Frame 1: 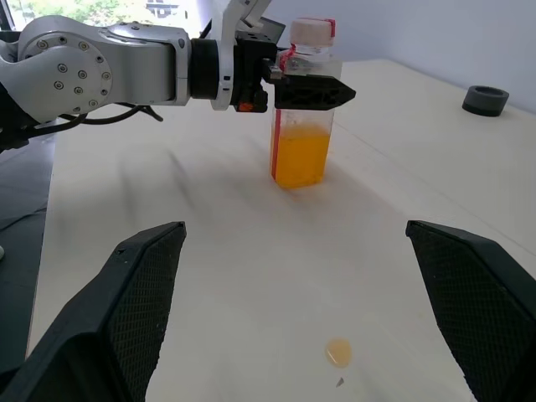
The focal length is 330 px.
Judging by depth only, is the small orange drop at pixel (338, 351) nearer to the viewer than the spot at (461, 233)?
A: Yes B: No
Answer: B
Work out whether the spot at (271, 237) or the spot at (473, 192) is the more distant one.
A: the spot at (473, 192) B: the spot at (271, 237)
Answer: A
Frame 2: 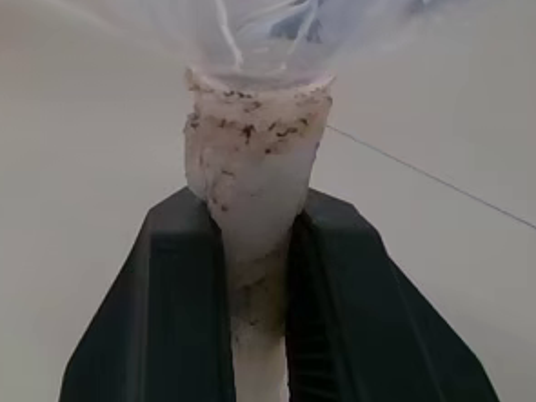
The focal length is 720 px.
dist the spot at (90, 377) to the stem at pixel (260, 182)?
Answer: 0.027 metres
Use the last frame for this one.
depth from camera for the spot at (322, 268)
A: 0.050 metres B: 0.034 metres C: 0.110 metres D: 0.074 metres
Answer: D
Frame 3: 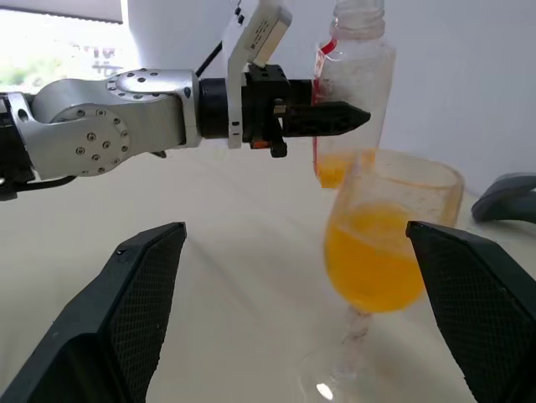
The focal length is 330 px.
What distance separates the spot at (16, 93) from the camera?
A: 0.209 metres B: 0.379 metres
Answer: A
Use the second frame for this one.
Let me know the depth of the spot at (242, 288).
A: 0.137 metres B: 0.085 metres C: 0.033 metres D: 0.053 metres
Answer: B
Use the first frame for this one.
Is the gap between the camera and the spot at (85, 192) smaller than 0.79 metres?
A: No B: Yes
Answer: B
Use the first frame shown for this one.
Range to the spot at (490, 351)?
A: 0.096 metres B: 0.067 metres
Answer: B
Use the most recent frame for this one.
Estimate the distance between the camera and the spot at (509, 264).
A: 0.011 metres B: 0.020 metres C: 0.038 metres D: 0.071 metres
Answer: D
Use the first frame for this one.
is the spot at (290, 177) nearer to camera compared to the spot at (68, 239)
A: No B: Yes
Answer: A
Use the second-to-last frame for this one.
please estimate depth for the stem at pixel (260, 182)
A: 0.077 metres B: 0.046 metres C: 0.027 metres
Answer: A
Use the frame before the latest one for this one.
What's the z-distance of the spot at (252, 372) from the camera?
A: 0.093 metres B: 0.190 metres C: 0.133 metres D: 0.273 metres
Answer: A
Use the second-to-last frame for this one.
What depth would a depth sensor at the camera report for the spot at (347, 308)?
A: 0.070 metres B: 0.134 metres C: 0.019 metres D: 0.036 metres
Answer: A
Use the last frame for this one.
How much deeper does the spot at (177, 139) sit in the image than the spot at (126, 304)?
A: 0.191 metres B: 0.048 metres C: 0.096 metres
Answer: A
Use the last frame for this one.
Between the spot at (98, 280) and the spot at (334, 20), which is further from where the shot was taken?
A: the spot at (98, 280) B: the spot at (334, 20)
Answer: B
